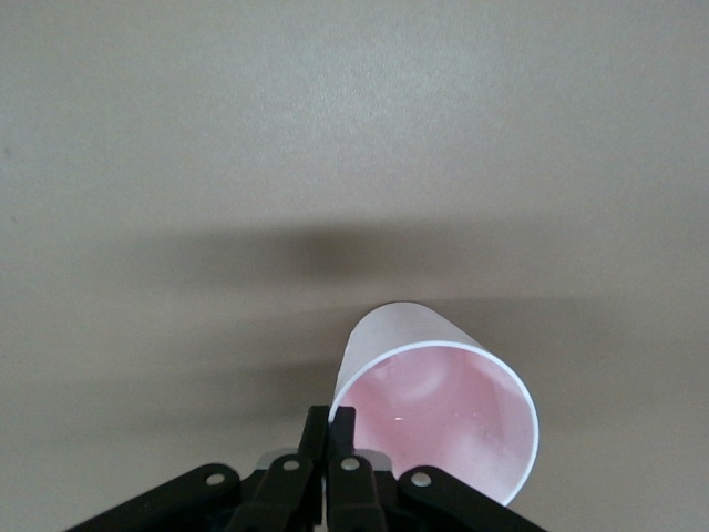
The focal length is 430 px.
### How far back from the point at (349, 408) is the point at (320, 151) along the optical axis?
1.7 inches.

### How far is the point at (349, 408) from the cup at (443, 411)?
2.8 inches.

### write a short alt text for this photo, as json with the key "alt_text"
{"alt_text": "a black robot gripper next to a cup with a white outside and pink inside, against a plain greyish-beige surface"}

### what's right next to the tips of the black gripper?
the rim of a cup

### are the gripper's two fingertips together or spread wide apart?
close together

